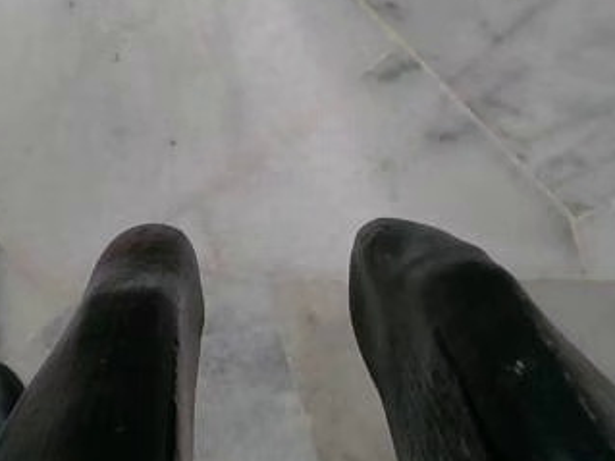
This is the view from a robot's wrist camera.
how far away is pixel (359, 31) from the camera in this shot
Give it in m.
It's 0.721m away.
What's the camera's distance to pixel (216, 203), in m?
0.677m from the camera.
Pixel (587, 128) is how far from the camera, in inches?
It's about 29.8in away.
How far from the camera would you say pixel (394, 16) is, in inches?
I'd say 28.7in.
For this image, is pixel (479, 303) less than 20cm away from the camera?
Yep
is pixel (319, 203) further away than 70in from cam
Nope
